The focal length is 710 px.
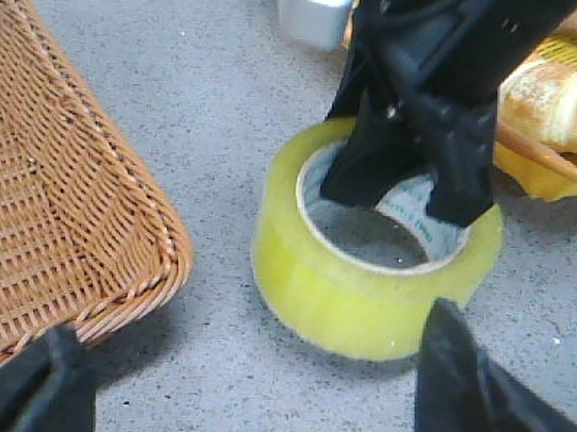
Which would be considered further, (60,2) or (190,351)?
(60,2)

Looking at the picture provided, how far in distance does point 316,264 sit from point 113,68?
31.1 cm

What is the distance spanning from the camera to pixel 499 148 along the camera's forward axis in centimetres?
40.9

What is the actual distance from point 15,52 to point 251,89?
0.541 ft

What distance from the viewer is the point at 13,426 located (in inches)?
3.27

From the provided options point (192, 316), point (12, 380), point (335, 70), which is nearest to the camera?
point (12, 380)

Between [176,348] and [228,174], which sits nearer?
[176,348]

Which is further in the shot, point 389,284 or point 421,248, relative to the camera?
point 421,248

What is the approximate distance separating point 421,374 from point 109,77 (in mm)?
465

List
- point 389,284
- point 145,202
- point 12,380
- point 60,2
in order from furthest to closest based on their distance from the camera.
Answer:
point 60,2
point 145,202
point 389,284
point 12,380

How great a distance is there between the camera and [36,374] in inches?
3.62

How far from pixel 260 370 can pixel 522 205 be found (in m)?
0.204

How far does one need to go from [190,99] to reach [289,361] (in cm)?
23.3

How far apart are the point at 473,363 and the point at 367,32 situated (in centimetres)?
21.7

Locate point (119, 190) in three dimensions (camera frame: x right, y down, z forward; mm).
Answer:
(-87, -13, 365)

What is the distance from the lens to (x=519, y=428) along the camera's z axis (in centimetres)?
8.2

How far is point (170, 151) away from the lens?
47.3cm

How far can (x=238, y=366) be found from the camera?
36.0cm

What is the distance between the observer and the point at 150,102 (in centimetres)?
51.1

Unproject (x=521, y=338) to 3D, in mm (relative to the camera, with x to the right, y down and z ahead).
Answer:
(123, 65, 380)

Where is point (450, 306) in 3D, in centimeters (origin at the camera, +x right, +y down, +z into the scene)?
(2.5, 1.4, 11.3)

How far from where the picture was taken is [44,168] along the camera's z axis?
0.424 meters

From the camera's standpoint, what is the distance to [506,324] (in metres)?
0.385
